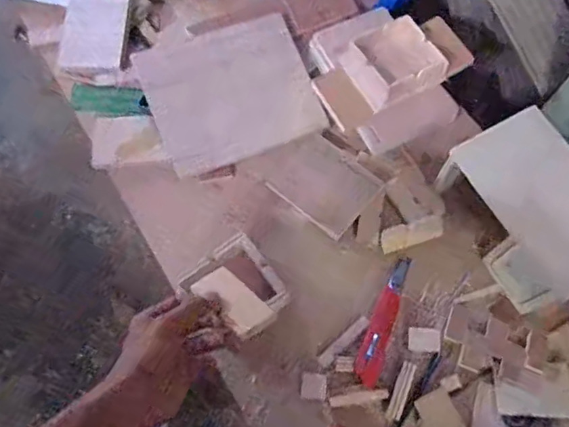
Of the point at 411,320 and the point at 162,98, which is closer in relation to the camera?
the point at 411,320

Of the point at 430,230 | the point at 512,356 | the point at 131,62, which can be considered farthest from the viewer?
the point at 131,62

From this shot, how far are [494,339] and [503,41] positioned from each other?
51.6 cm

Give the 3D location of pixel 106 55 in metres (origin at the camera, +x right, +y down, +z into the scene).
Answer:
(-0.306, -0.271, 0.878)

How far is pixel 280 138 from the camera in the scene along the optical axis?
0.757m

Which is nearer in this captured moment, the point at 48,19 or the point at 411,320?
the point at 411,320

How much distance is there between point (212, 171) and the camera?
745 millimetres

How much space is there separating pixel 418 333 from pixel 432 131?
30.9cm

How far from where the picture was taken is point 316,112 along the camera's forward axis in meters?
0.764

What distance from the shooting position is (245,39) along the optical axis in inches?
29.49

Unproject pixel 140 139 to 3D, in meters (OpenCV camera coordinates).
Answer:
(-0.215, -0.110, 0.761)

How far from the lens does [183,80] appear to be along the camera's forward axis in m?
0.762

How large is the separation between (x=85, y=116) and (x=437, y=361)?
2.107 ft

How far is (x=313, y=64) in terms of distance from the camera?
81.0 cm

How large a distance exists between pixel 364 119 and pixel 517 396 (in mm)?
423

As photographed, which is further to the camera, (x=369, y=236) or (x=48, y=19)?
(x=48, y=19)

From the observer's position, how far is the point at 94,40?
874 millimetres

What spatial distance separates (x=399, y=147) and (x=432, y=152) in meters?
0.053

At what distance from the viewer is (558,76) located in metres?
0.842

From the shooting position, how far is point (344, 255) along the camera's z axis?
0.700 meters

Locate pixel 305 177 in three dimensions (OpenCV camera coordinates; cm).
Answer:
(3.2, -5.4, 74.2)

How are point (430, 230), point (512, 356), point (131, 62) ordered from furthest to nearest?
point (131, 62)
point (430, 230)
point (512, 356)

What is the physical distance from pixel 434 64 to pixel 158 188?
17.14 inches
